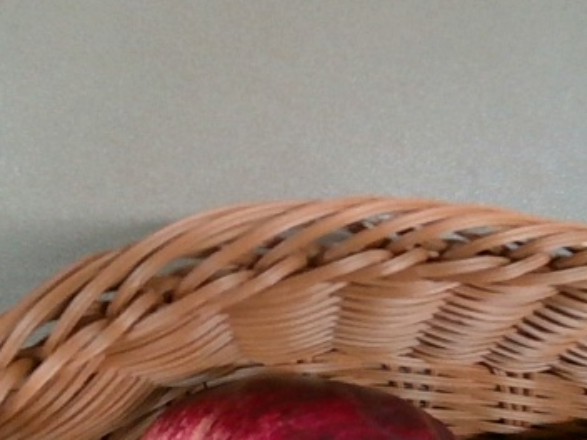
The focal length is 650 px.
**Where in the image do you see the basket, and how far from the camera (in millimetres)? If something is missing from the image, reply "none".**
<344, 304>, 140 mm

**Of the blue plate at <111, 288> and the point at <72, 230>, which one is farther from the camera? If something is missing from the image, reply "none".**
none

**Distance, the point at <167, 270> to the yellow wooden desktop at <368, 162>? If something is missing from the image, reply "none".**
none

